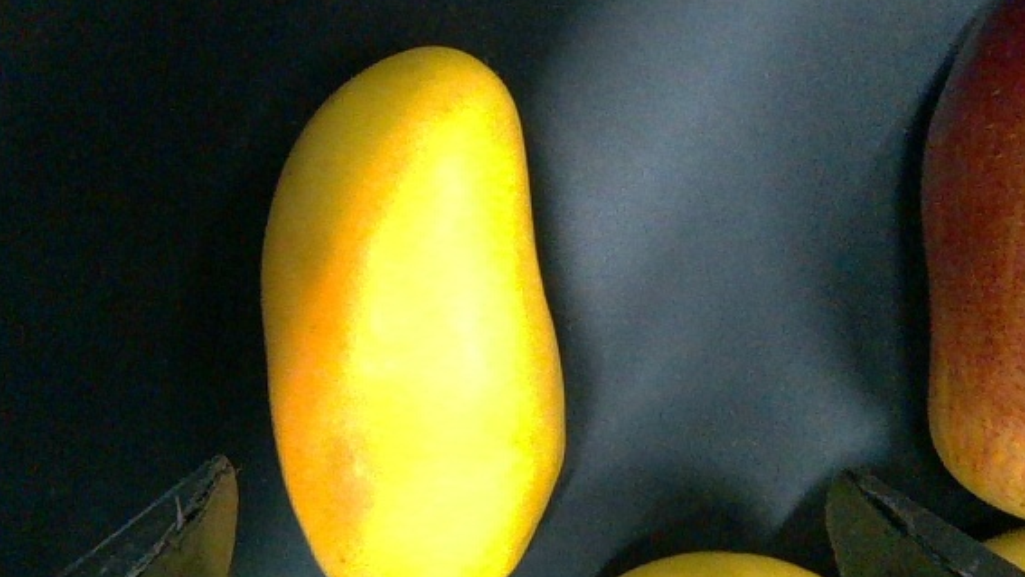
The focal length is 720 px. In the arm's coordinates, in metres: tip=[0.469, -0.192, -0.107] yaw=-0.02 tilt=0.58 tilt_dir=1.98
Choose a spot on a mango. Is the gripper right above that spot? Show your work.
Mango: pixel (413, 328)
Going straight down, the gripper lands at: (588, 420)
Offset right in the picture ≈ -0.028 m
Offset up in the picture ≈ 0.022 m
Picture right, in the arm's axes = (cos(yaw), sin(yaw)) = (cos(-0.02), sin(-0.02)) = (1.000, -0.020)
Picture up, in the arm's axes = (-sin(yaw), cos(yaw)) = (0.020, 1.000)
Move = offset right × picture right + offset up × picture up = -0.028 × (1.000, -0.020) + 0.022 × (0.020, 1.000) = (-0.028, 0.023) m
Target = tip + move = (0.469, -0.192) + (-0.028, 0.023) = (0.441, -0.169) m
Distance to move = √((-0.028)² + 0.023²) = 0.036 m
Lined up (within 0.02 m)? 0.036 ≥ 0.02, so no
